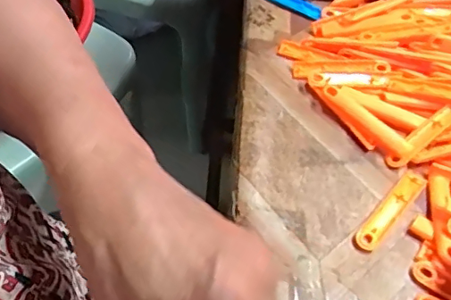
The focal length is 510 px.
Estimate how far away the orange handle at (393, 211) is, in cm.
33.7
